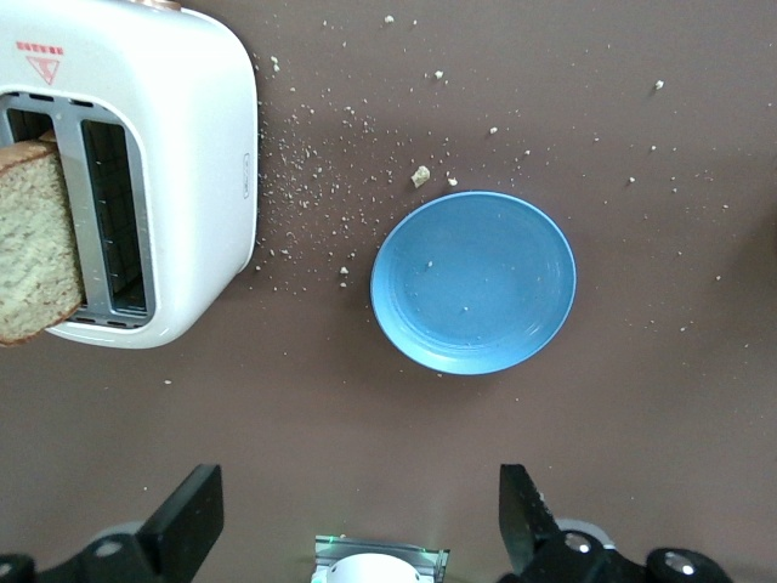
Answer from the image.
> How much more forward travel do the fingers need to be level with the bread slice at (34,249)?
Close to 12.3cm.
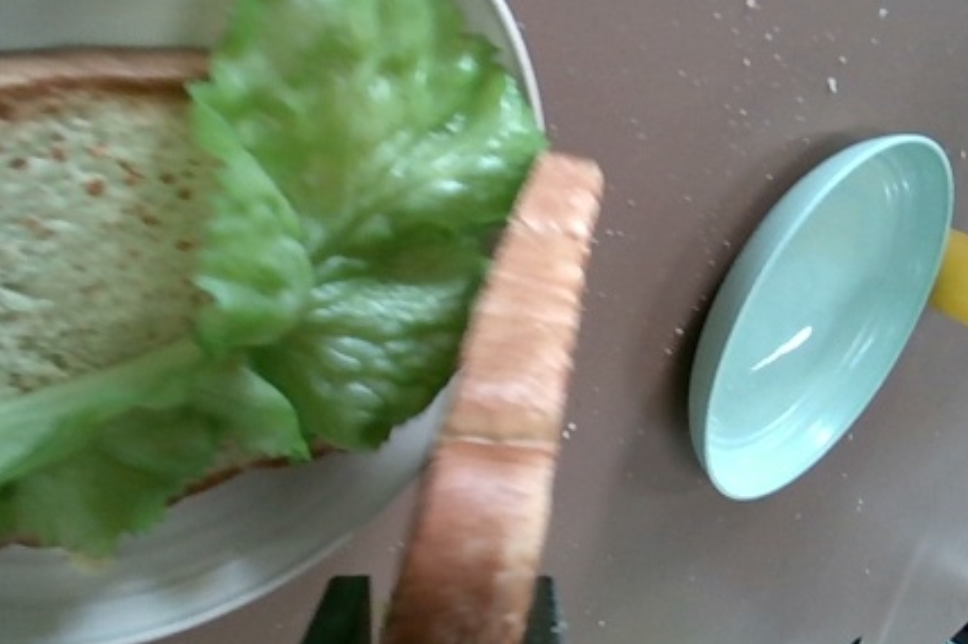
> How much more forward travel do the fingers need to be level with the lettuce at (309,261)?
Close to 3.7cm.
